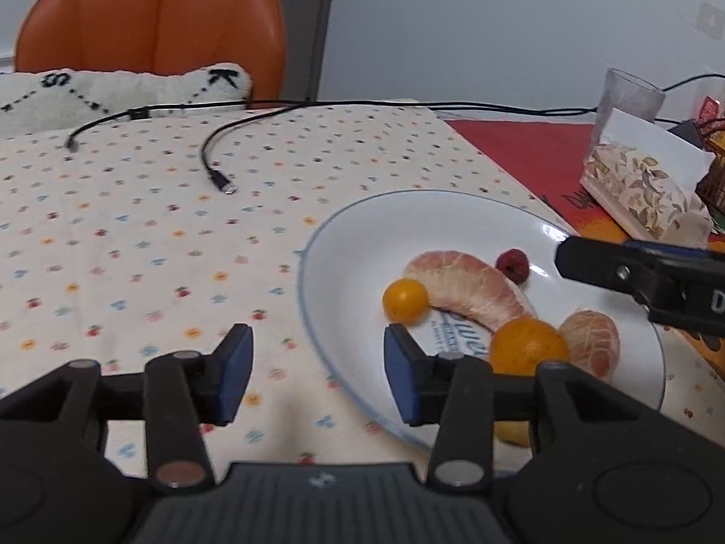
<question>If a visual-servo error is the peeled tangerine at pixel (591, 342)'s pixel position minus the peeled pomelo segment at pixel (467, 291)'s, does the x part of that error point left or right? Answer in JSON.</question>
<answer>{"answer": "right"}</answer>
<question>One statement says the peeled tangerine at pixel (591, 342) is right of the image centre; another says it is left. Which should be rejected, the first or the second? Answer in JSON.</question>
<answer>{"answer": "the second"}</answer>
<question>Suppose the right side of the image were blacked out. Would the red fruit at pixel (513, 265) be hidden? Answer in JSON.</question>
<answer>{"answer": "yes"}</answer>
